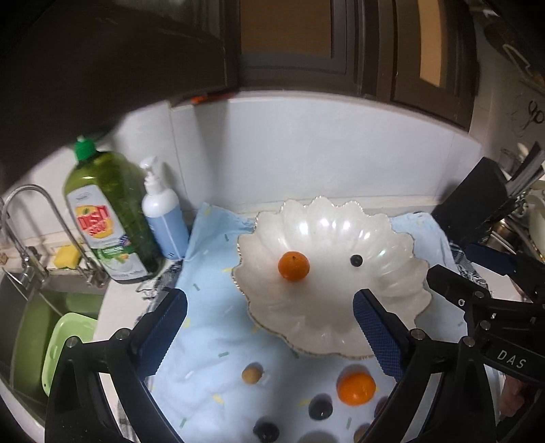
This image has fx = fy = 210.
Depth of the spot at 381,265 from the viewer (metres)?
0.316 m from the camera.
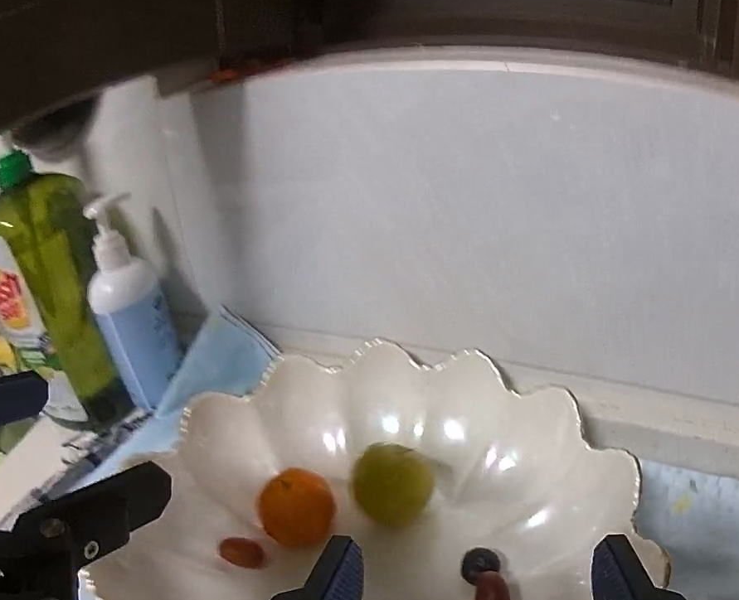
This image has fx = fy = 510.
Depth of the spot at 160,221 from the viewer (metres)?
0.399 m from the camera.
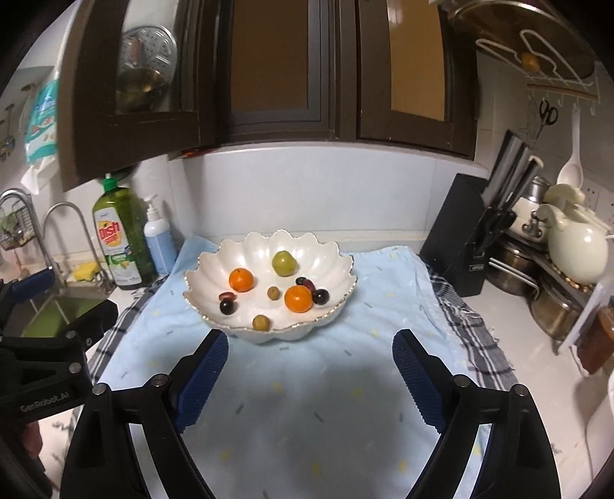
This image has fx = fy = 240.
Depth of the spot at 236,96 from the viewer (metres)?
0.472 m from the camera.
